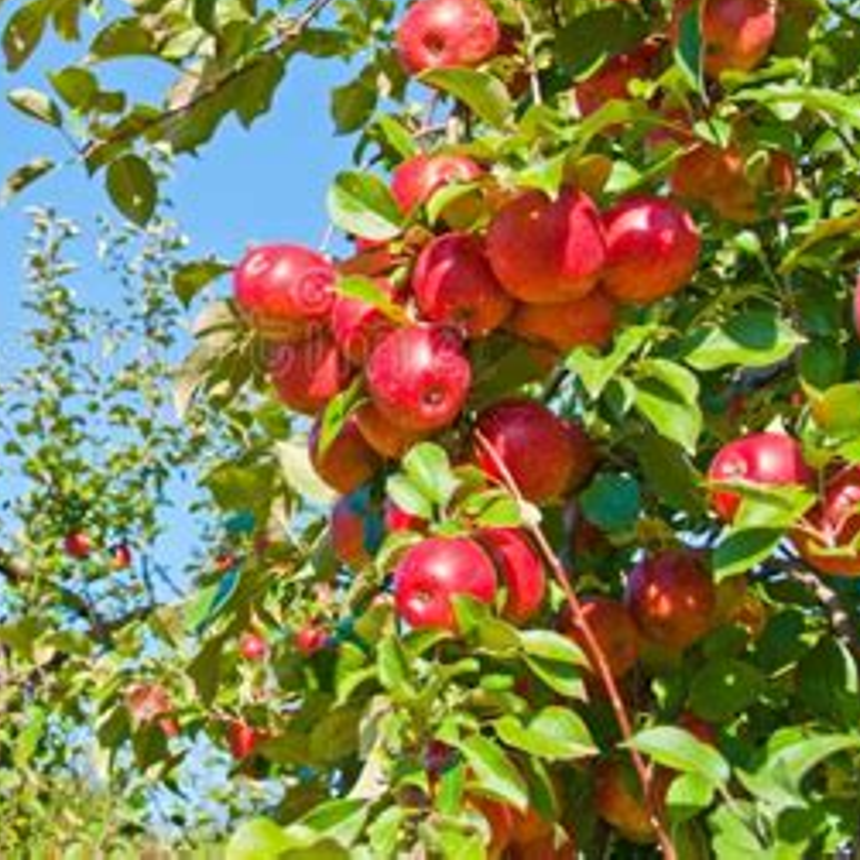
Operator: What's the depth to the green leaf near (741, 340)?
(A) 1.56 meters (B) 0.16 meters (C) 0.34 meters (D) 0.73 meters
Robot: A
